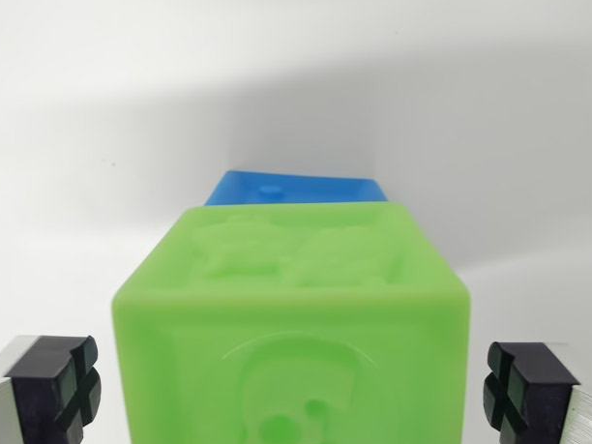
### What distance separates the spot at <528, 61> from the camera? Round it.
16 centimetres

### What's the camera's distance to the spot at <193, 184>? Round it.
18 centimetres

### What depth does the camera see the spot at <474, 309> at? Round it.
18 centimetres

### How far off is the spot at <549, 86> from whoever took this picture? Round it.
16 centimetres

